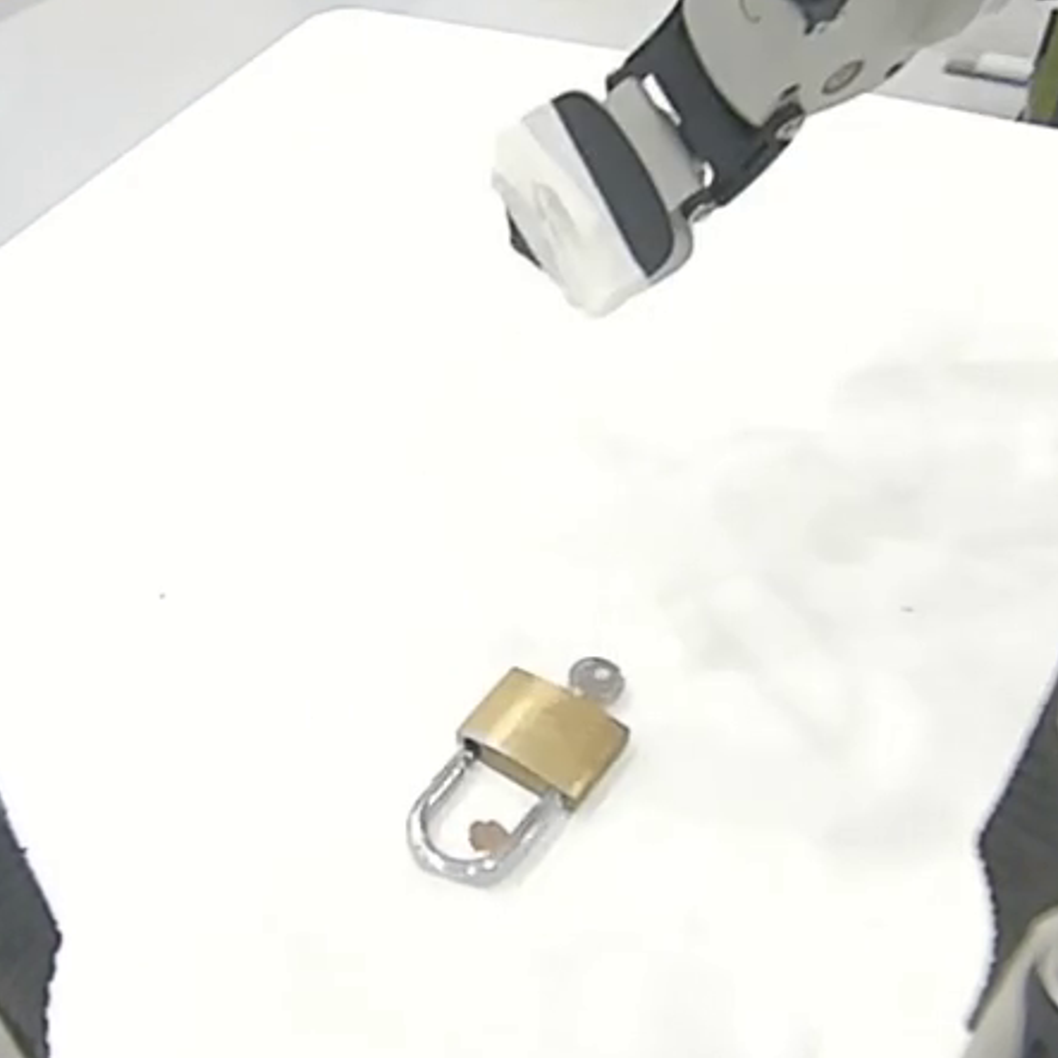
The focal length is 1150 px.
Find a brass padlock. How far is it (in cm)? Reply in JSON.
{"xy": [550, 734], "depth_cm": 35.7}
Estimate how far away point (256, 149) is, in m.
0.63
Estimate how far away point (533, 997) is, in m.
0.30
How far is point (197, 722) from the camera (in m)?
0.37
